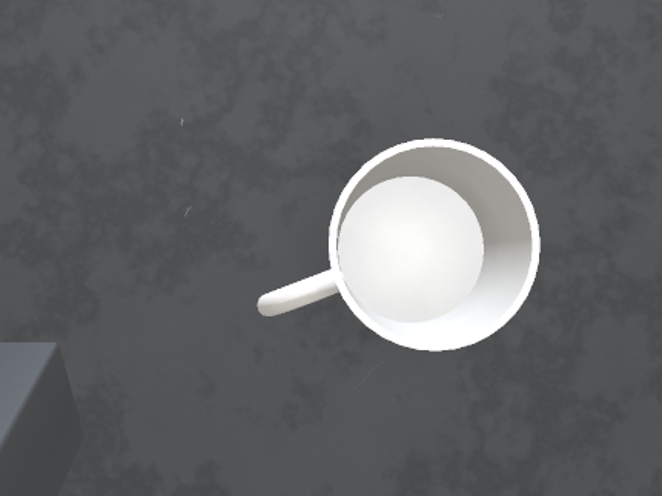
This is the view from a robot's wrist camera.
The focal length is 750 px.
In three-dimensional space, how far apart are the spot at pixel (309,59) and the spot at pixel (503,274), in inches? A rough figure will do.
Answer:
6 in
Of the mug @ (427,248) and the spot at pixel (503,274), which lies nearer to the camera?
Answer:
the spot at pixel (503,274)
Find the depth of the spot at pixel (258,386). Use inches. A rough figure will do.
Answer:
15 in
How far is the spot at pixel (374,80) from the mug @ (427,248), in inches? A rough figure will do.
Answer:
4 in
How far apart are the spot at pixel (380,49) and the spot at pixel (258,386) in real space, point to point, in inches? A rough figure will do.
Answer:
7 in
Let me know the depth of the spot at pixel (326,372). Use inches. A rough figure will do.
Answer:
15 in
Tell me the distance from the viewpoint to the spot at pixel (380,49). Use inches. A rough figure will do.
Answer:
16 in
